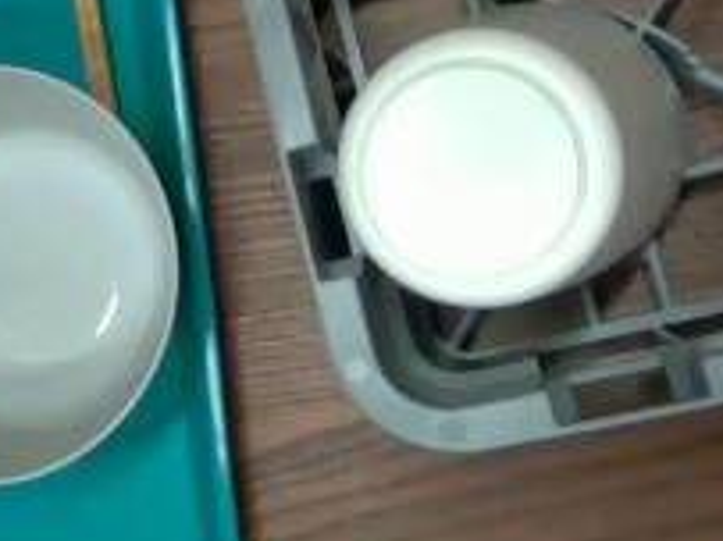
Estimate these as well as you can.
> farther from camera: the spot at pixel (108,119) or the spot at pixel (578,393)? Use a full sentence.
Comparing the spot at pixel (578,393) and the spot at pixel (108,119), the more distant object is the spot at pixel (108,119).
> Can you measure the spot at pixel (108,119) to the spot at pixel (94,233)? Use a full sentence.
The spot at pixel (108,119) and the spot at pixel (94,233) are 50 millimeters apart.
> depth of the spot at pixel (682,282)
Use a full sentence.
The camera sees the spot at pixel (682,282) at a depth of 338 millimeters.
> Report the depth value at the spot at pixel (393,215). Use a full sentence.
The spot at pixel (393,215) appears at a camera distance of 242 millimeters.
> The spot at pixel (94,233) is how far from the camera? Use a full sentence.
Measured from the camera, the spot at pixel (94,233) is 353 millimeters away.
> how far away is the spot at pixel (133,179) from the camera in this shot
Use a full sentence.
The z-distance from the camera to the spot at pixel (133,179) is 346 millimeters.
> In this picture, how far from the camera is the spot at pixel (126,240)? Use a full sentence.
Seen from the camera, the spot at pixel (126,240) lies at a depth of 352 millimeters.
> What is the true 3D distance from the spot at pixel (578,393) to the spot at pixel (393,215)? Use a full sentence.
The actual distance between the spot at pixel (578,393) and the spot at pixel (393,215) is close to 51 millimeters.
